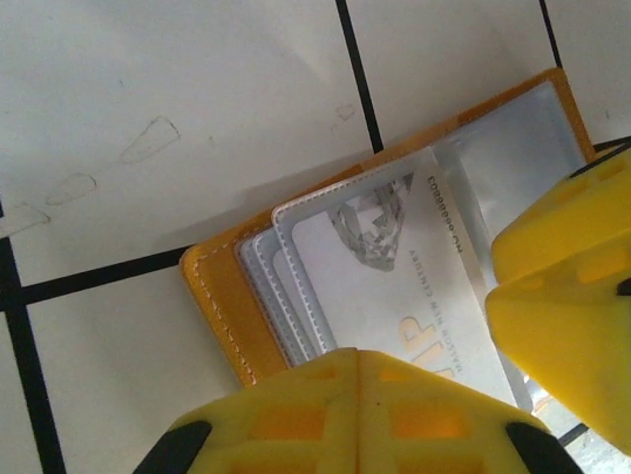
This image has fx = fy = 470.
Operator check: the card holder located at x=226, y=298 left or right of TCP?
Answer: left
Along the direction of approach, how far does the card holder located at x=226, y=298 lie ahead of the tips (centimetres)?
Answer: 2.2cm
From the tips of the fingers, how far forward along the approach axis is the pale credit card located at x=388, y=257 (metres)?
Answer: 0.040m
